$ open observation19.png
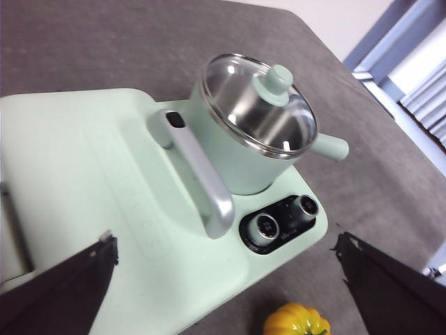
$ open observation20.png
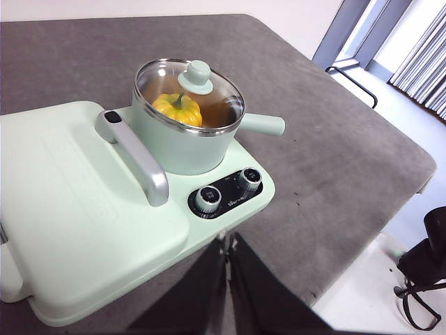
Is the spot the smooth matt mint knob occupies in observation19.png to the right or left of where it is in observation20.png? right
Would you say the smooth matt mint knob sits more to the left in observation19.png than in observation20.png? no
